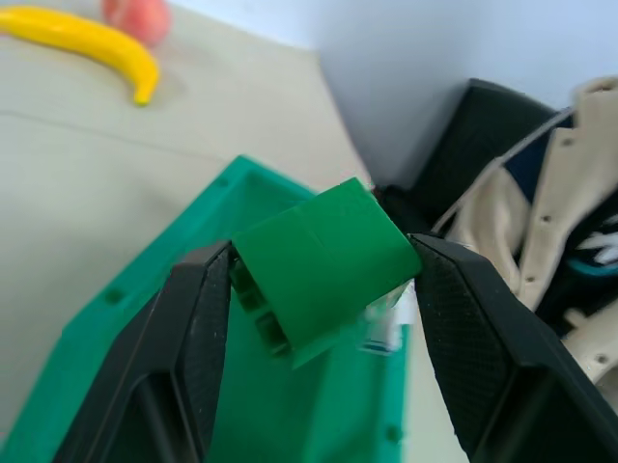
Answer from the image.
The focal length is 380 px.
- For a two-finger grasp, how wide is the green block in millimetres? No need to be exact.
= 40
